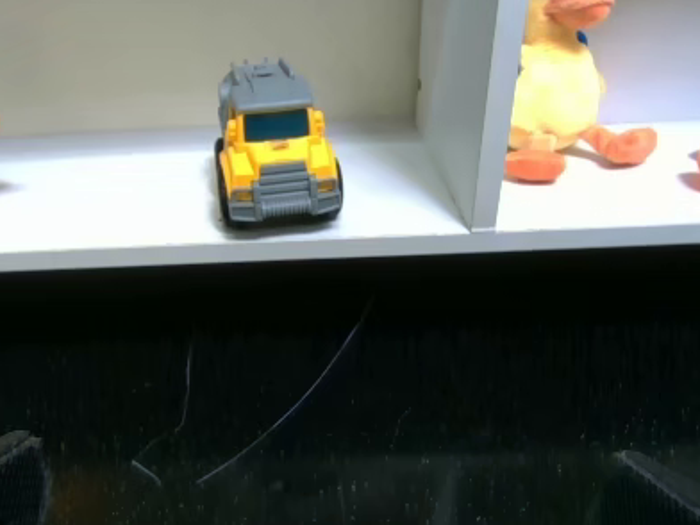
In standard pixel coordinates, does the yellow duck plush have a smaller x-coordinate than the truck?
no
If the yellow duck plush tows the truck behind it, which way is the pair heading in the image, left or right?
right
